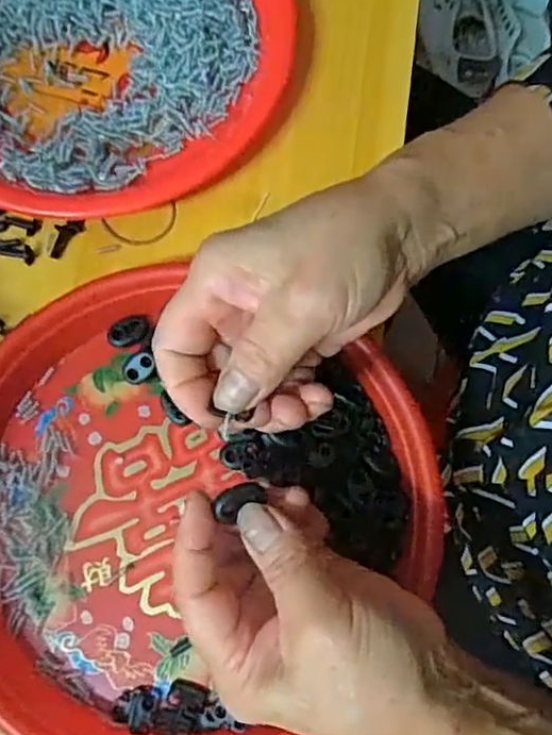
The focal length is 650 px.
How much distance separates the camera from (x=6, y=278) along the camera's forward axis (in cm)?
35.9

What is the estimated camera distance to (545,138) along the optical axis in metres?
0.288

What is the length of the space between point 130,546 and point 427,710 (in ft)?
0.535

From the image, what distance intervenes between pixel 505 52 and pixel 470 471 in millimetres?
703

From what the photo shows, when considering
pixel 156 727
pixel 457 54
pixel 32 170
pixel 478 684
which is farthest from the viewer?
pixel 457 54

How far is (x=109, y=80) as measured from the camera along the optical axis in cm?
38.8

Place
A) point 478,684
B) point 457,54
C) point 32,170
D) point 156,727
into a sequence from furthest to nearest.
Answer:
point 457,54 > point 32,170 > point 156,727 > point 478,684

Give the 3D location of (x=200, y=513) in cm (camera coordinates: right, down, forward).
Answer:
(-2.9, 5.6, 24.8)

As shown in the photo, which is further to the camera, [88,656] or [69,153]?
[69,153]

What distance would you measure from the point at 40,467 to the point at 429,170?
9.21 inches

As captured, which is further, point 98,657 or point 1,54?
point 1,54

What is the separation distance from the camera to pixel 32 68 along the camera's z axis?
0.388 m

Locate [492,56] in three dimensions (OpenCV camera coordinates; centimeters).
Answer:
(28.3, -40.4, 85.1)

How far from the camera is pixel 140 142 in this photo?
1.228ft

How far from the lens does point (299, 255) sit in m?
0.228

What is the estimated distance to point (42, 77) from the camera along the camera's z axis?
0.388 metres

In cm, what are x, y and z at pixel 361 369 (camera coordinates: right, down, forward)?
(4.3, 0.1, 32.4)

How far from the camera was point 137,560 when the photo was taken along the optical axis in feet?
1.049

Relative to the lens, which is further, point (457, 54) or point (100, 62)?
point (457, 54)

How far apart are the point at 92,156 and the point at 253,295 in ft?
0.585

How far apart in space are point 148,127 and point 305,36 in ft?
0.363

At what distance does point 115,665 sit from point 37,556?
65 mm

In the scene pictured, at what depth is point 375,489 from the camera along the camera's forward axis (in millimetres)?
312
